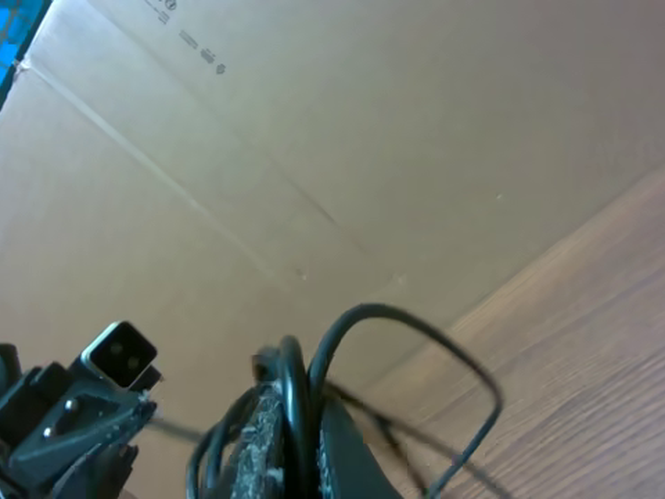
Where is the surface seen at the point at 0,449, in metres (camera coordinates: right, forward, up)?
(-0.202, 0.263, -0.122)

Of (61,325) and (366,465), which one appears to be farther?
(61,325)

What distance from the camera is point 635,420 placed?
389mm

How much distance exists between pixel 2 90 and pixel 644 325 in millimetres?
3428

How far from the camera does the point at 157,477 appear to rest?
3.205 ft

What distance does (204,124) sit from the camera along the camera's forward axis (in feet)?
2.135

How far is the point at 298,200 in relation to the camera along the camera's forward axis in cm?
68.1

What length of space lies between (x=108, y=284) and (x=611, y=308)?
2.501ft

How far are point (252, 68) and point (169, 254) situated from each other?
334 millimetres

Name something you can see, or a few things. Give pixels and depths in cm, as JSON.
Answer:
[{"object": "cardboard wall", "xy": [223, 168], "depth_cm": 67.5}]

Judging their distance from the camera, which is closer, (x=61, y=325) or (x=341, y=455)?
(x=341, y=455)

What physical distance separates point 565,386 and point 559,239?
0.831 feet

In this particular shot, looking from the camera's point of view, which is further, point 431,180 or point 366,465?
point 431,180

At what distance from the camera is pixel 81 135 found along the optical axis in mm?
682

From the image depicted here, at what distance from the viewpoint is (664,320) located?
43.4cm

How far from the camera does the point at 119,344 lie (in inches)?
13.68

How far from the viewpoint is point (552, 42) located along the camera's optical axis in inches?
21.96

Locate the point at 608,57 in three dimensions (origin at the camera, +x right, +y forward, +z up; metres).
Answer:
(0.337, 0.557, 0.235)
